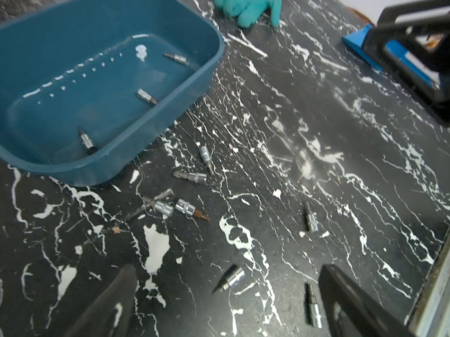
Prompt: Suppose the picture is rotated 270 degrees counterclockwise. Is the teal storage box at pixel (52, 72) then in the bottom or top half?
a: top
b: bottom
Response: a: top

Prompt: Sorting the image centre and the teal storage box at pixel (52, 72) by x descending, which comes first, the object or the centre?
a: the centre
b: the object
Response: a: the centre

